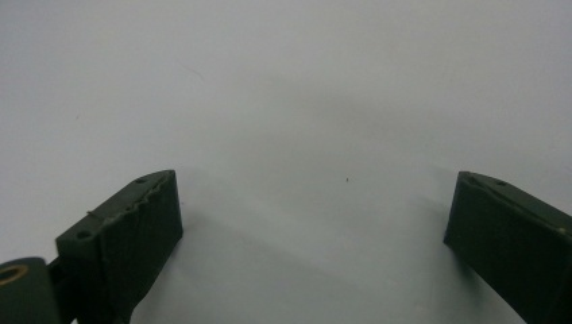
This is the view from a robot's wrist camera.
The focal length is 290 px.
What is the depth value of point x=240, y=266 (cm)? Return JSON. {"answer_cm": 11}
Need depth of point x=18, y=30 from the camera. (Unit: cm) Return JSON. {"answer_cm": 15}
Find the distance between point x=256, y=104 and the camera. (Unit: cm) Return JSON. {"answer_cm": 13}
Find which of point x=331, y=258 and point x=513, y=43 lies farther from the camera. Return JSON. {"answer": "point x=513, y=43"}
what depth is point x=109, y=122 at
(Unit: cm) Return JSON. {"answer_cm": 13}
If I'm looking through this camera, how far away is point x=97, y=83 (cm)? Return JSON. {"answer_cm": 14}
